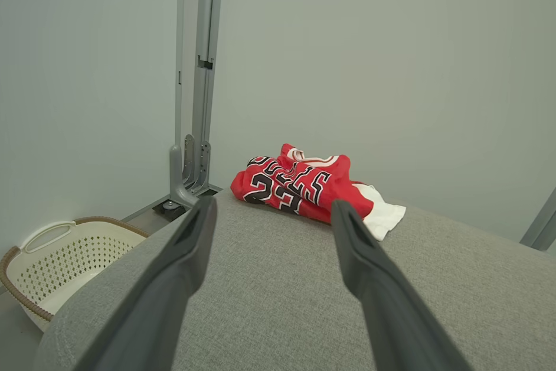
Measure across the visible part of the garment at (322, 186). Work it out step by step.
Real size: about 25.9 cm
Edges: (247, 164), (405, 210)
Apparent size = sqrt((405 - 247)^2 + (210 - 164)^2) = 165 px
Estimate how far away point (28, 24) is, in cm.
44.0
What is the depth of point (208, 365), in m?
0.21
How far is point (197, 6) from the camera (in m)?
0.68
